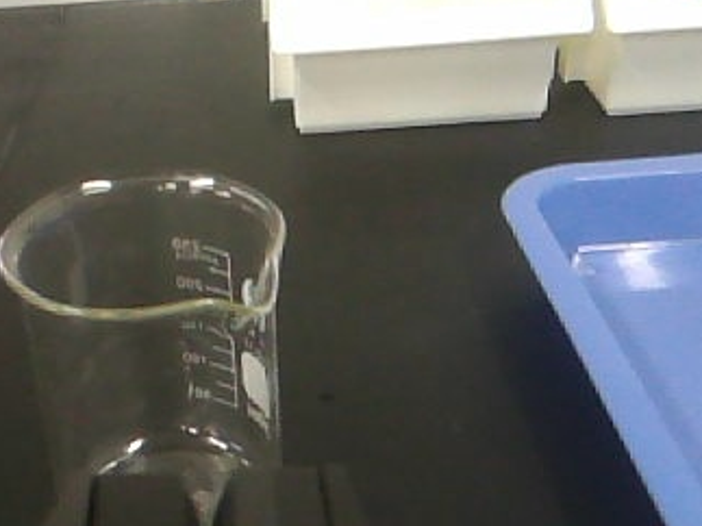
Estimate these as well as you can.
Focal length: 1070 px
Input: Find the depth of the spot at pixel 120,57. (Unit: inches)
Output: 26.6 in.
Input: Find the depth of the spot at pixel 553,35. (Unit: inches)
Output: 20.8 in.
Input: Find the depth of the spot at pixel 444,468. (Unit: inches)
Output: 13.7 in.
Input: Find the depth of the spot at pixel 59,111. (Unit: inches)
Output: 23.8 in.
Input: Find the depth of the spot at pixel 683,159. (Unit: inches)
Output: 18.0 in.
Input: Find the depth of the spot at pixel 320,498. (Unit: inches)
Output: 4.0 in.
